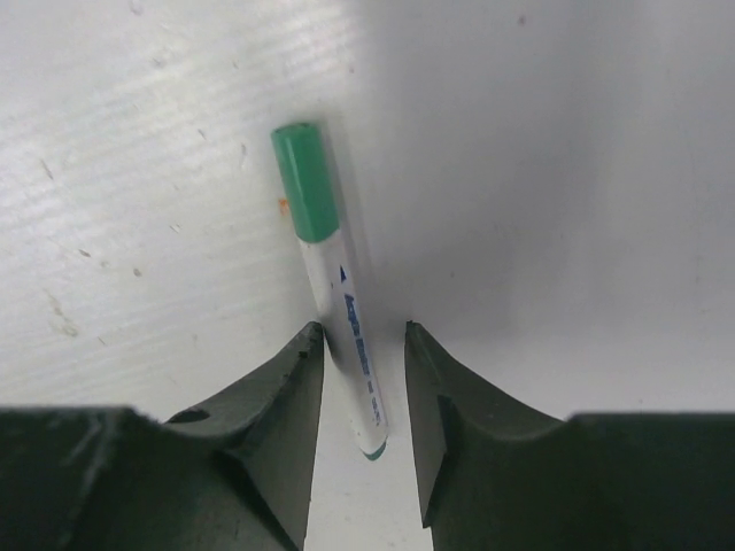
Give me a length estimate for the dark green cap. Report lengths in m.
About 0.032 meters, I think.
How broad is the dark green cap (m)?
Somewhere near 0.012 meters.
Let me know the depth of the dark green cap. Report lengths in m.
Close to 0.112 meters.
